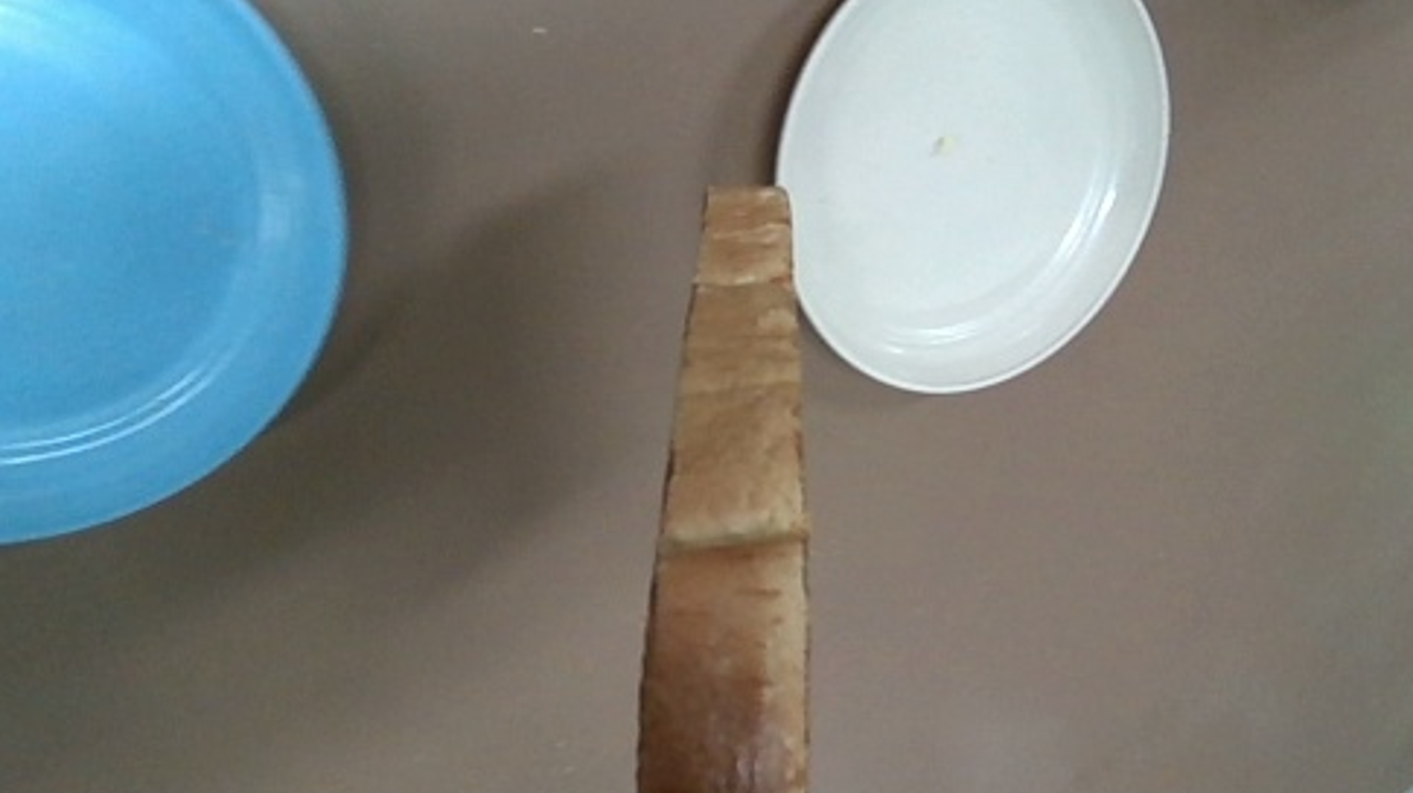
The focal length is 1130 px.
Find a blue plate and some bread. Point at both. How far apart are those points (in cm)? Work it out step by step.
Blue plate: at (100, 182), depth ≈ 34.0 cm
Bread: at (726, 604), depth ≈ 12.4 cm
Gap across the image ≈ 22.1 cm
Depth gap = 34.0 - 12.4 = 21.6 cm
Straight-line distance = √(gap across the image² + depth gap²) = √(22.1² + 21.6²) = 30.9 cm
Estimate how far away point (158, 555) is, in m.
0.392
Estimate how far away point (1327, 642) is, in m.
0.776
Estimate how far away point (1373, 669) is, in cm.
82.0
